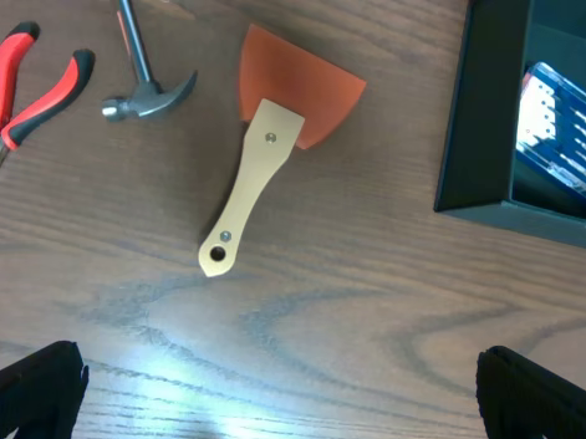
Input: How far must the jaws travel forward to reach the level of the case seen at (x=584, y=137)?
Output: 0.254 metres
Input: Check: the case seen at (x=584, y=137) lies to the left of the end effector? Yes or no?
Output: no
